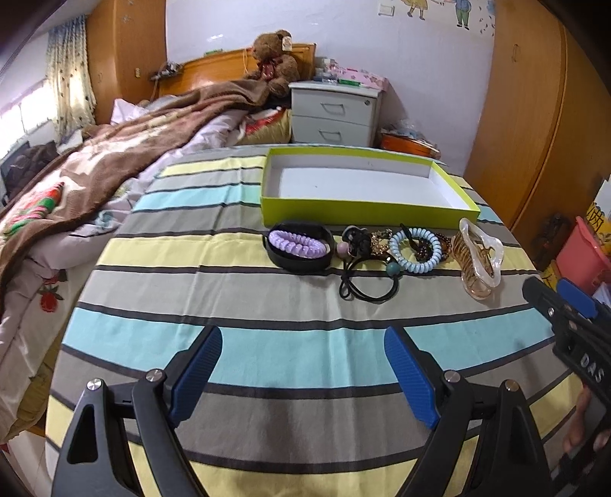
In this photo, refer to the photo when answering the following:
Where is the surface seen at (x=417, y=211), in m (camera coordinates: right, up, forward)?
(0.129, 0.057, 0.235)

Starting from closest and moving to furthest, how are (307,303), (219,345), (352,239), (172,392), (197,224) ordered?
(172,392), (219,345), (307,303), (352,239), (197,224)

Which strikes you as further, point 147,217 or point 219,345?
point 147,217

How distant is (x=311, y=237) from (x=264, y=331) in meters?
0.106

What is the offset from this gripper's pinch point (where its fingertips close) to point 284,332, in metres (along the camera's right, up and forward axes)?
(-0.012, -0.016, 0.035)

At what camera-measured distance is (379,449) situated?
10.6cm

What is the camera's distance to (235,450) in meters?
0.105

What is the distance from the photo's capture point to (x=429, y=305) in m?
0.183

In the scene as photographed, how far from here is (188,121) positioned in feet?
2.507

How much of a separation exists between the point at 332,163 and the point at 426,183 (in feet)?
0.537

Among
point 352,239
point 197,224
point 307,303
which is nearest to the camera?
point 307,303

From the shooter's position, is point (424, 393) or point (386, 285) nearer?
point (424, 393)

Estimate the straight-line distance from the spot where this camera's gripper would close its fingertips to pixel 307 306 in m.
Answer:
0.051

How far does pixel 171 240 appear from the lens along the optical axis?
0.745 ft

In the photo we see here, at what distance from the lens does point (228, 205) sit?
269 millimetres

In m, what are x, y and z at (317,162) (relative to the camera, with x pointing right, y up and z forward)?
(0.023, 0.155, 0.337)

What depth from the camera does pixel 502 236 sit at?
0.843ft

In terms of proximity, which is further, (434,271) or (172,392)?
(434,271)

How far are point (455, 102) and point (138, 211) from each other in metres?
1.586

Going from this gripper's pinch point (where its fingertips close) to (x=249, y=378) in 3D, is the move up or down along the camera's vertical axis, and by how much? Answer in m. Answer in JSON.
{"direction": "down", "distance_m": 0.042}

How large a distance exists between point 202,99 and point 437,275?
1.320 metres

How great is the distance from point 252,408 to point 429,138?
5.159 feet

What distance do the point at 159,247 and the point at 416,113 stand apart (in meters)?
1.489

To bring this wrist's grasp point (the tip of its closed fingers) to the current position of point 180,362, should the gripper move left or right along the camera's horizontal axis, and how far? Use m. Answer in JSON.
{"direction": "left", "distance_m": 0.047}

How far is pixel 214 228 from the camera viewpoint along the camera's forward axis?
9.45 inches

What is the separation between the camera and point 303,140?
104.2 cm

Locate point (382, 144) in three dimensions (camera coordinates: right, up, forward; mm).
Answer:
(437, 645, 1106)
